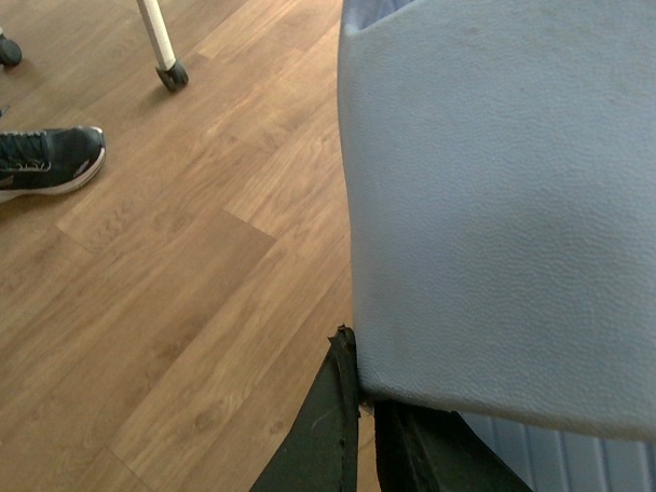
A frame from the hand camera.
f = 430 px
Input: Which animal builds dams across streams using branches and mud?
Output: Beavers build dams from branches and mud.
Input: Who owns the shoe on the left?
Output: I can't tell from the photo who owns the shoe.
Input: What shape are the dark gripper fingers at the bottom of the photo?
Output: They are roughly triangular, narrowing towards their tips.
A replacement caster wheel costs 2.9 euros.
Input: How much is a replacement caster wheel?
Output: 2.9 euros
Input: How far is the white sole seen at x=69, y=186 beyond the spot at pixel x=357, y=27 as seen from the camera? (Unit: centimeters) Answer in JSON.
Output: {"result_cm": 58.2}
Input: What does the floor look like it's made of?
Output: Wood or wood-look planks
